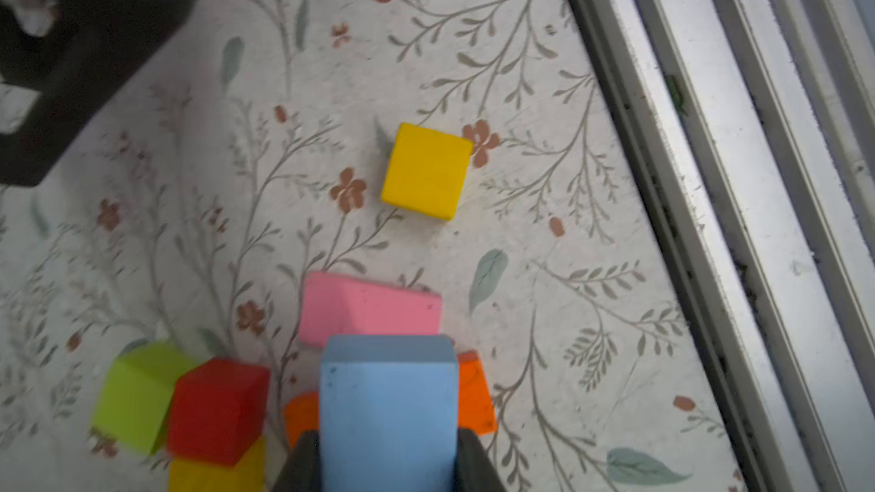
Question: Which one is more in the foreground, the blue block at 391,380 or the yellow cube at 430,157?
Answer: blue block

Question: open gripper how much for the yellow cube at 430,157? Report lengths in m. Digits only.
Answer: 0.030

